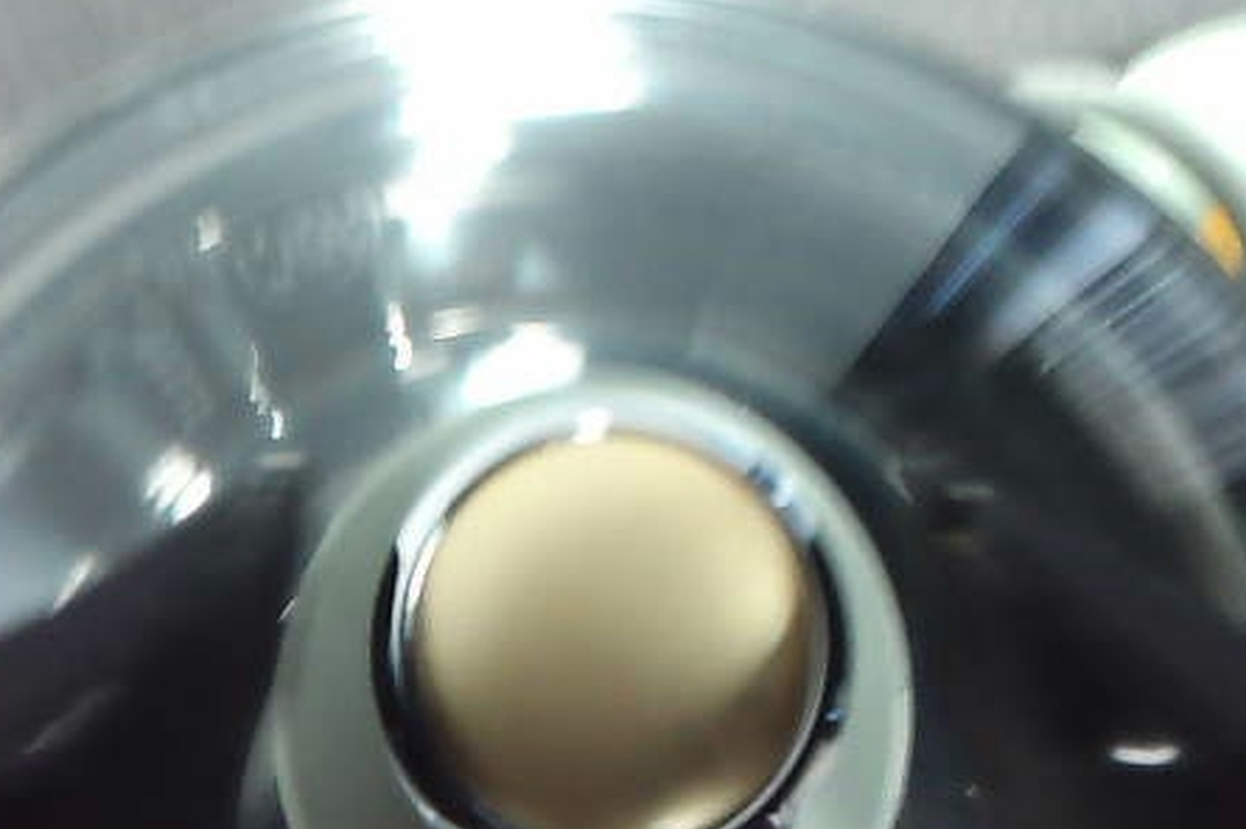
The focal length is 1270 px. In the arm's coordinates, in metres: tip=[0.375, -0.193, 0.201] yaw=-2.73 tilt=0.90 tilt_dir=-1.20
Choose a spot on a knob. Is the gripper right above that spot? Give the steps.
Knob: pixel (606, 642)
Where the gripper would land: (610, 496)
Gap right in the image ≈ 0.000 m
Gap up in the image ≈ -0.015 m
Image right, in the arm's axes = (cos(yaw), sin(yaw)) = (cos(-2.73), sin(-2.73)) = (-0.916, -0.400)
Image up, in the arm's axes = (-sin(yaw), cos(yaw)) = (0.400, -0.916)
Move = gap right × image right + gap up × image up = 0.000 × (-0.916, -0.400) + (-0.015) × (0.400, -0.916) = (-0.006, 0.014) m
New position = tip + move = (0.375, -0.193) + (-0.006, 0.014) = (0.369, -0.179) m
Distance to move = √((-0.006)² + 0.014²) = 0.015 m
Lined up (within 0.02 m)? 0.015 < 0.02, so yes
